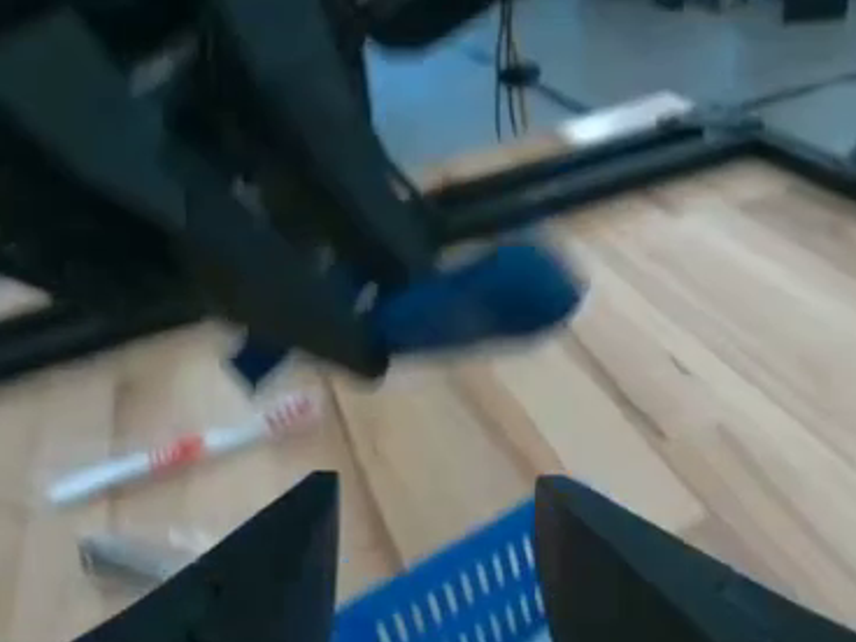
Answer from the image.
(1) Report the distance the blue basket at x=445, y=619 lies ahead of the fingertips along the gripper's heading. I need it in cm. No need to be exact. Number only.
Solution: 13
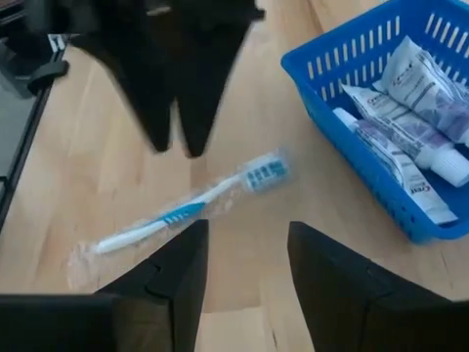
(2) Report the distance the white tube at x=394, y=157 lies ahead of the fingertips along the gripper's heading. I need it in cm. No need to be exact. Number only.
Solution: 9
